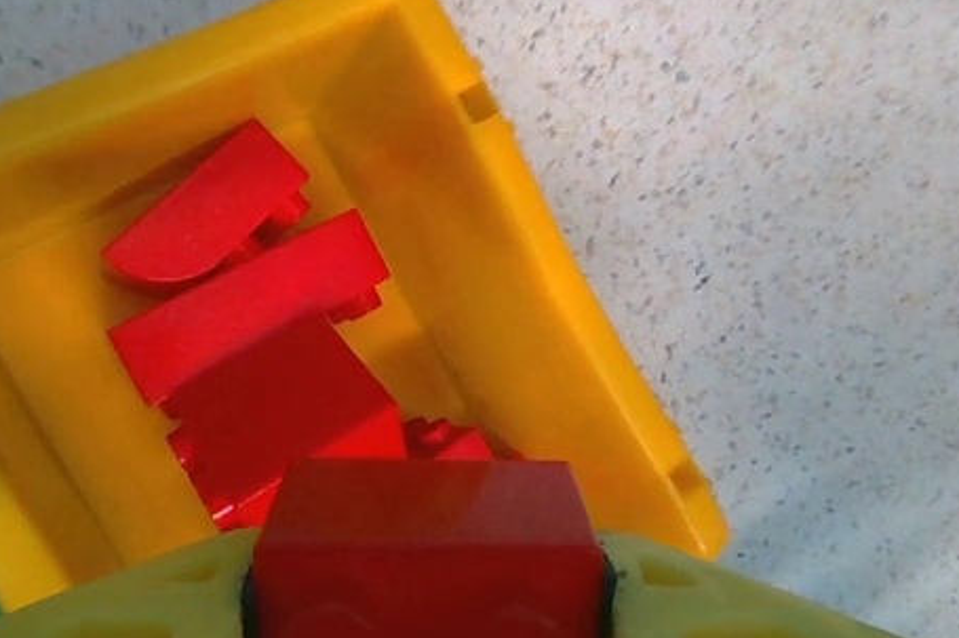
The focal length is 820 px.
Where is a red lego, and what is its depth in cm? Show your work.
Location: (241, 190)
Edge pixels: (146, 285), (289, 154)
Size in pixels = √((289 − 146)² + (285 − 154)²) = 194 px
True size ≈ 4.4 cm
Depth = focal length × true size ÷ size in pixels = 820 × 4.4 ÷ 194 = 18.6 cm
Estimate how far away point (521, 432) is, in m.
0.209
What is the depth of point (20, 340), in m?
0.196
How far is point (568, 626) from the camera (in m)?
0.073
